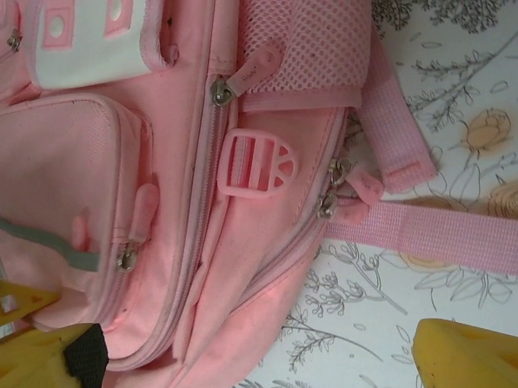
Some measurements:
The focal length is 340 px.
Out of reach or not: with a 95 mm straight-line reach from the fingertips, is the webbing strap @ [442, 234] out of reach? (yes/no)
=> yes
Which direction in the image should the side zipper pulls @ [327, 207] move to be in line with the gripper? Say right or left.
=> left
